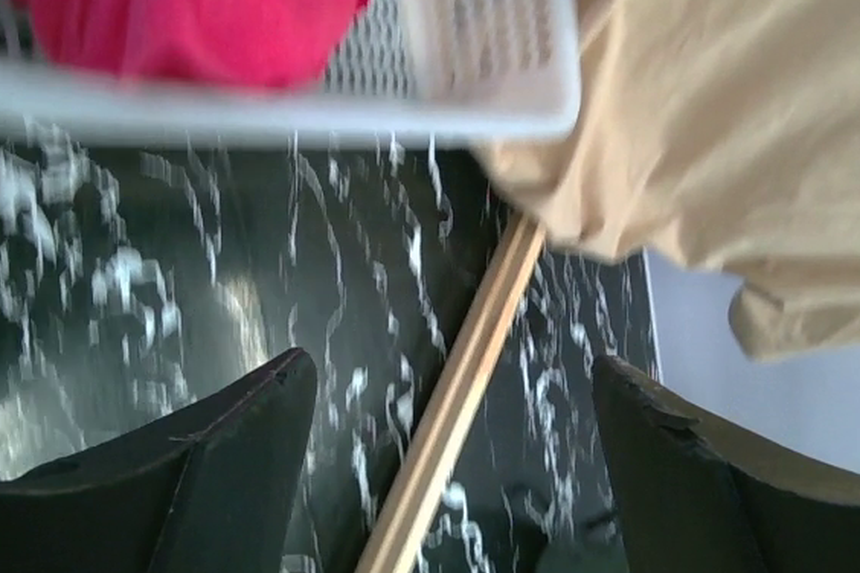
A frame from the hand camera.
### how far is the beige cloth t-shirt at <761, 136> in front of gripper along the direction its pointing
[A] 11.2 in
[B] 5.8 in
[A]

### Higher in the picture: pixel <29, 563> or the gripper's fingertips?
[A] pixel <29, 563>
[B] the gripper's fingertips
[B]

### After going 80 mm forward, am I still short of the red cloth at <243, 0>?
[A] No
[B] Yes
[B]

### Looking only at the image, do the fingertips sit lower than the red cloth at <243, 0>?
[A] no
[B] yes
[B]

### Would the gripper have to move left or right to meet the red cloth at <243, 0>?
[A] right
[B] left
[B]

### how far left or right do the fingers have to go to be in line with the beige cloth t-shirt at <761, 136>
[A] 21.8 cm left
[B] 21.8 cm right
[B]

